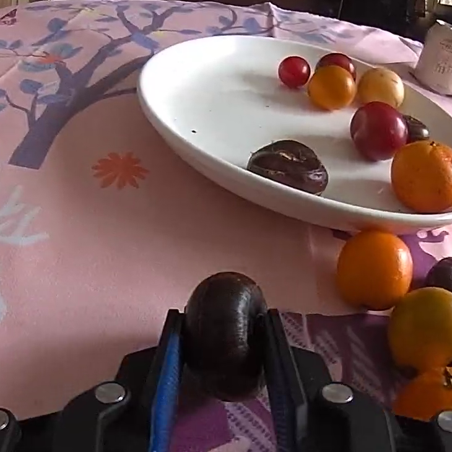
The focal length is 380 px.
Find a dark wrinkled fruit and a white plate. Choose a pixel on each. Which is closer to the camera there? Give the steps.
Dark wrinkled fruit: at (290, 162), depth: about 19.1 cm
White plate: at (214, 98), depth: about 27.7 cm
Comparison: 19.1 < 27.7
Closer: dark wrinkled fruit
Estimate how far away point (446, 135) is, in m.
0.271
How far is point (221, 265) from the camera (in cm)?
17.8
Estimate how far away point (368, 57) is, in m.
0.451
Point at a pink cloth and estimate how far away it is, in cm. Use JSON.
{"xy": [21, 232], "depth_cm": 17.2}
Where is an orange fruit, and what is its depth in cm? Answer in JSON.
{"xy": [376, 260], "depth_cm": 15.3}
